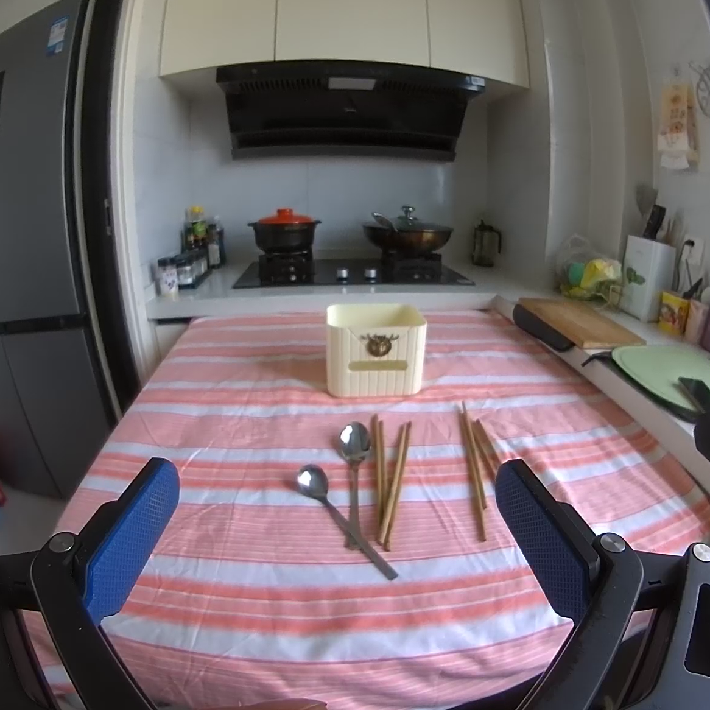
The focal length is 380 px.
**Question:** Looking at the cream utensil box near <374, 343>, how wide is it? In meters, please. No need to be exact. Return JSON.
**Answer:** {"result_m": 0.16}

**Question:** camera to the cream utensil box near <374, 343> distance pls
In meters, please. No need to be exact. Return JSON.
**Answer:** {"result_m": 0.59}

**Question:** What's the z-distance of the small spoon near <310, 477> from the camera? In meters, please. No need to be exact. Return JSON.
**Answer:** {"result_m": 0.42}

